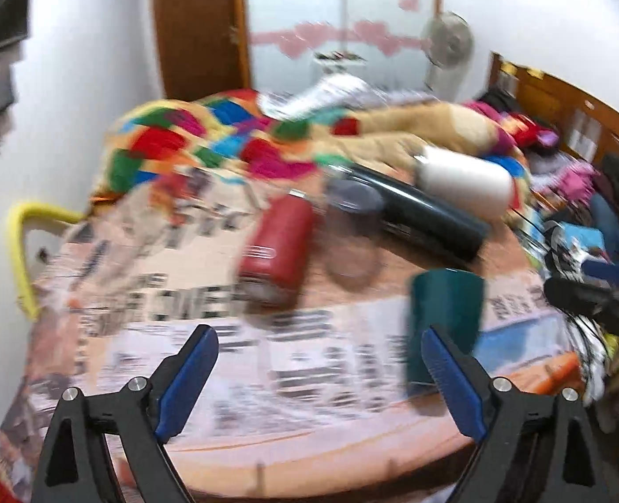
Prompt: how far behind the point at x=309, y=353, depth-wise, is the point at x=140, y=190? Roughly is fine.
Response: Roughly 30cm.

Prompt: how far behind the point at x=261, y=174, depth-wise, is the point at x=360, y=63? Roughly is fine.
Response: Roughly 89cm.

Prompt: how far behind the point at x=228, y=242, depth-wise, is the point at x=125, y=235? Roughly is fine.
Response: Roughly 18cm.

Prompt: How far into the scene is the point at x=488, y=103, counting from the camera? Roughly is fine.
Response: It's 104cm away.

